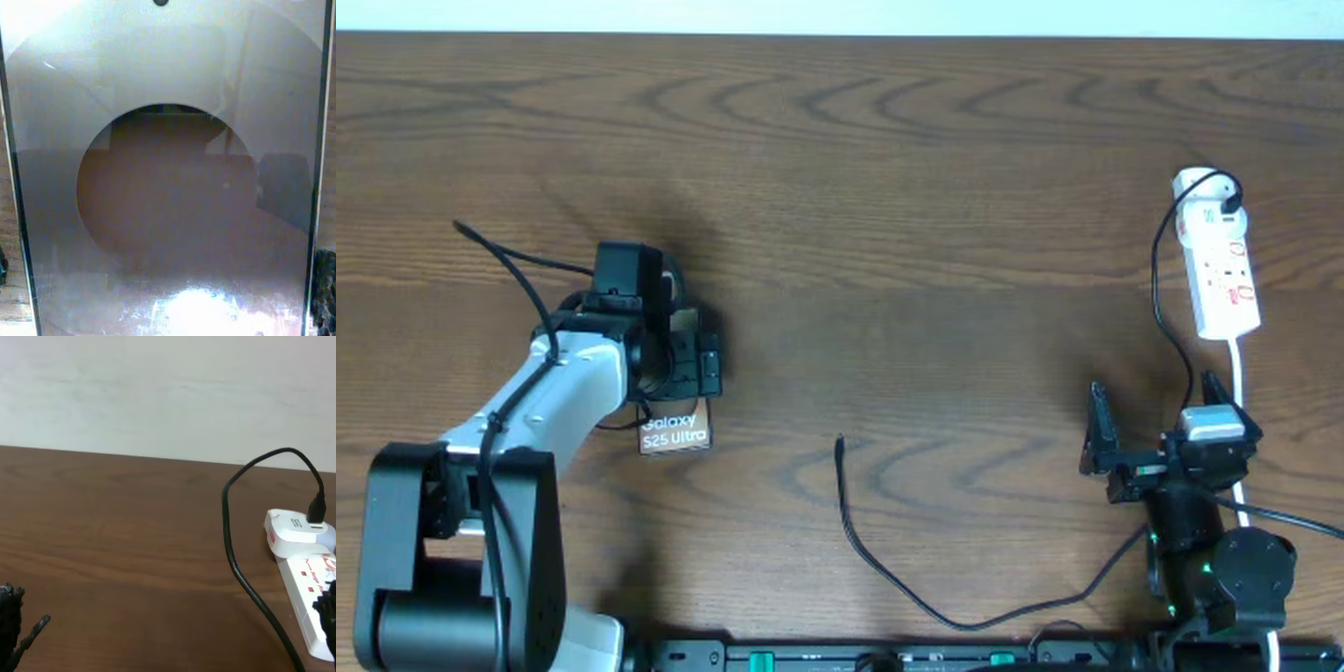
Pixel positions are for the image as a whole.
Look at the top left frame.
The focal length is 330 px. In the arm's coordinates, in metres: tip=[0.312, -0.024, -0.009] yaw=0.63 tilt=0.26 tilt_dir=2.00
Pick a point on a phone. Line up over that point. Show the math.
Phone: pixel (165, 152)
Where the gripper would land: (152, 269)
Error right in the picture ≈ 0.003 m
Error up in the picture ≈ 0.034 m
Picture right, in the arm's axes = (cos(yaw), sin(yaw)) = (cos(0.63), sin(0.63)) = (0.808, 0.589)
Picture up, in the arm's axes = (-sin(yaw), cos(yaw)) = (-0.589, 0.808)
Move = error right × picture right + error up × picture up = 0.003 × (0.808, 0.589) + 0.034 × (-0.589, 0.808) = (-0.018, 0.029) m
New position = tip + move = (0.312, -0.024) + (-0.018, 0.029) = (0.294, 0.005) m
Length of the move = √((-0.018)² + 0.029²) = 0.034 m
Lined up before moving (within 0.02 m)? 0.034 ≥ 0.02, so no
